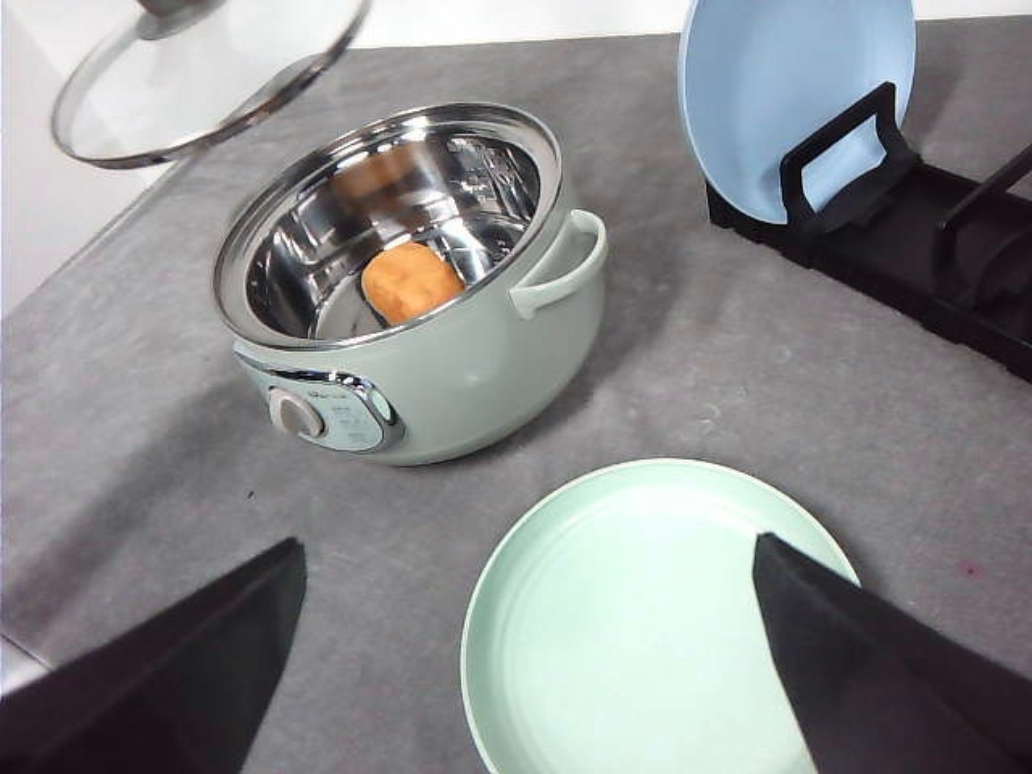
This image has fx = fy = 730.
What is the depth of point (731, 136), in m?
0.497
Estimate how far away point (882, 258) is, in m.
0.489
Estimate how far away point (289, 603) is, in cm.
11.6
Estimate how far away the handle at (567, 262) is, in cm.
42.7
